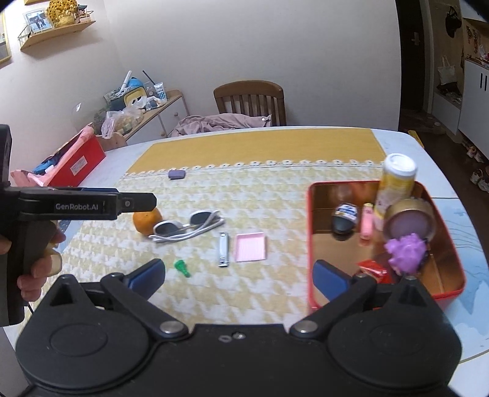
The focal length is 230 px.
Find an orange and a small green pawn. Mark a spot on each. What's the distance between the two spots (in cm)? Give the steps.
Orange: at (145, 221), depth: about 36.3 cm
Small green pawn: at (180, 266), depth: about 31.5 cm
Gap in the image plane: about 9.7 cm
Depth gap = 36.3 - 31.5 = 4.8 cm
Distance = sqrt(gap in the image plane^2 + depth gap^2) = sqrt(9.7^2 + 4.8^2) = 10.8 cm
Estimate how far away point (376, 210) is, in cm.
27.6
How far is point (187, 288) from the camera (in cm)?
29.6
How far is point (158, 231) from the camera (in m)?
0.360
